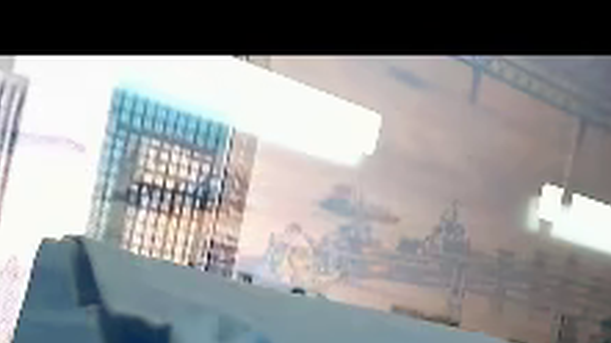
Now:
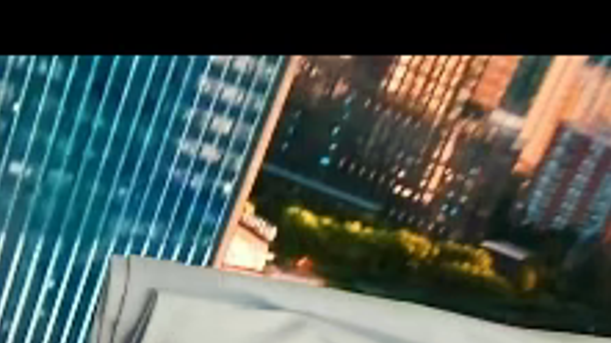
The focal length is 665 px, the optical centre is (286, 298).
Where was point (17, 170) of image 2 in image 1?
out of view
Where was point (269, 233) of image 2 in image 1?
out of view
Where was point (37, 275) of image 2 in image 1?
out of view
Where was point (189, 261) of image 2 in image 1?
out of view
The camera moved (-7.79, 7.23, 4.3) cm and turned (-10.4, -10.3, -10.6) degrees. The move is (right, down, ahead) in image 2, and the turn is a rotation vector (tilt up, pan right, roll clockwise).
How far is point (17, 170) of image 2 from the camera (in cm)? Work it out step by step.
Match in image 1: out of view, so can't triangulate
Depth by eye ~ 22.9 cm
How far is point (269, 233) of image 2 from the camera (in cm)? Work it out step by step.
Match in image 1: out of view, so can't triangulate
Depth by eye ~ 27.2 cm
